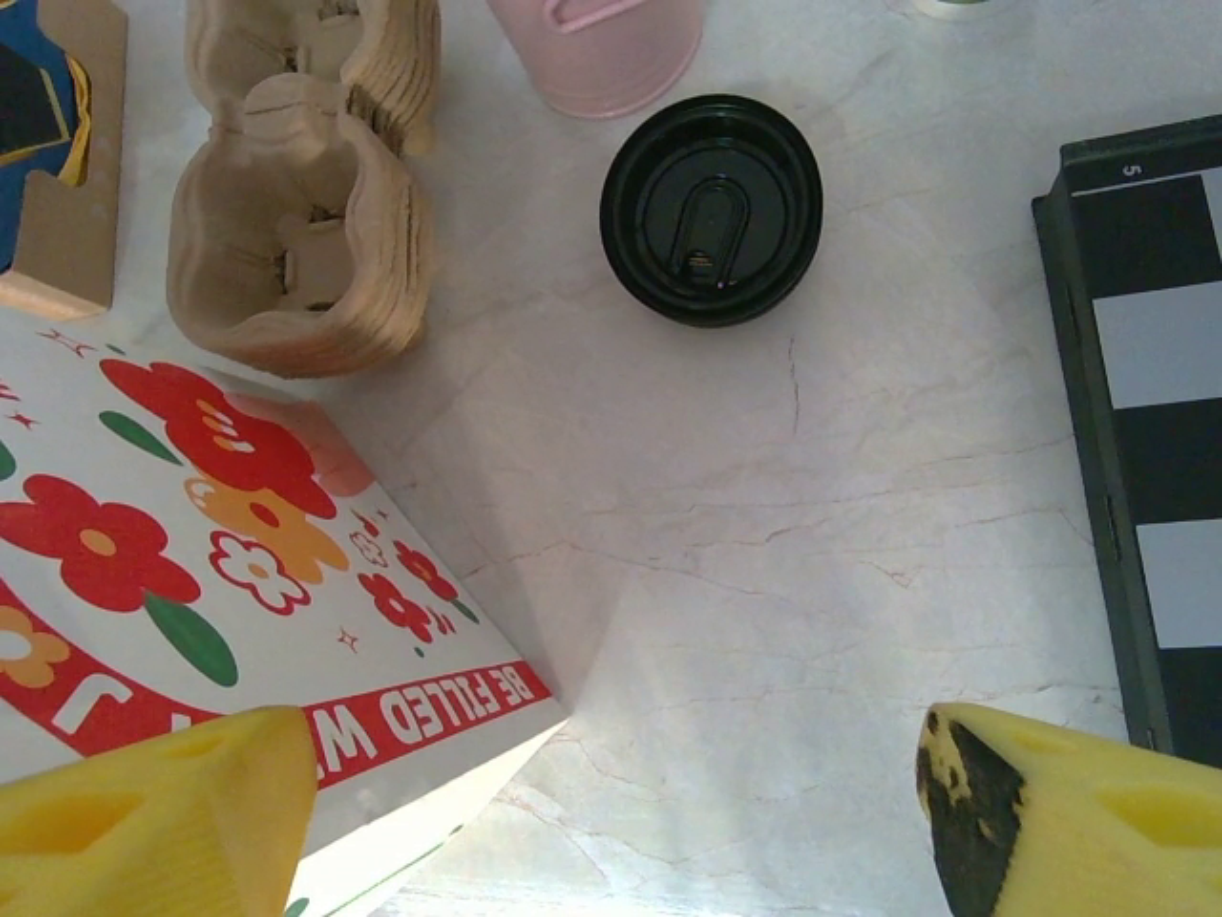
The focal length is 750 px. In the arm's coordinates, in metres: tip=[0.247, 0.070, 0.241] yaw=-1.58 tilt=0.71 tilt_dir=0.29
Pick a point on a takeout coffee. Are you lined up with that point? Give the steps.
Takeout coffee: pixel (711, 207)
Where the gripper would land if lowered vertically: (751, 658)
Gap right in the picture: about -0.004 m
Gap up in the picture: about 0.188 m
Picture right, in the arm's axes = (cos(yaw), sin(yaw)) = (cos(-1.58), sin(-1.58)) = (-0.009, -1.000)
Picture up, in the arm's axes = (-sin(yaw), cos(yaw)) = (1.000, -0.009)
Move = gap right * picture right + gap up * picture up = -0.004 * (-0.009, -1.000) + 0.188 * (1.000, -0.009) = (0.188, 0.002) m
Goal = tip + move = (0.247, 0.070) + (0.188, 0.002) = (0.435, 0.072) m
Length of the move = sqrt(0.188^2 + 0.002^2) = 0.188 m
Lined up (within 0.02 m)? 0.188 >= 0.02, so no
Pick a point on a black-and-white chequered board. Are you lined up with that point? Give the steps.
Black-and-white chequered board: pixel (1146, 440)
Where the gripper would land if lowered vertically: (751, 658)
Gap right in the picture: about 0.138 m
Gap up in the picture: about 0.072 m
Picture right, in the arm's axes = (cos(yaw), sin(yaw)) = (cos(-1.58), sin(-1.58)) = (-0.009, -1.000)
Picture up, in the arm's axes = (-sin(yaw), cos(yaw)) = (1.000, -0.009)
Move = gap right * picture right + gap up * picture up = 0.138 * (-0.009, -1.000) + 0.072 * (1.000, -0.009) = (0.071, -0.139) m
Goal = tip + move = (0.247, 0.070) + (0.071, -0.139) = (0.318, -0.069) m
Length of the move = sqrt(0.071^2 + (-0.139)^2) = 0.156 m
Lined up (within 0.02 m)? 0.156 >= 0.02, so no
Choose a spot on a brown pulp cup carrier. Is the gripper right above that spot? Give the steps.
Brown pulp cup carrier: pixel (287, 211)
Where the gripper would land if lowered vertically: (751, 658)
Gap right in the picture: about -0.202 m
Gap up in the picture: about 0.209 m
Picture right, in the arm's axes = (cos(yaw), sin(yaw)) = (cos(-1.58), sin(-1.58)) = (-0.009, -1.000)
Picture up, in the arm's axes = (-sin(yaw), cos(yaw)) = (1.000, -0.009)
Move = gap right * picture right + gap up * picture up = -0.202 * (-0.009, -1.000) + 0.209 * (1.000, -0.009) = (0.211, 0.200) m
Goal = tip + move = (0.247, 0.070) + (0.211, 0.200) = (0.458, 0.270) m
Length of the move = sqrt(0.211^2 + 0.200^2) = 0.291 m
Lined up (within 0.02 m)? 0.291 >= 0.02, so no
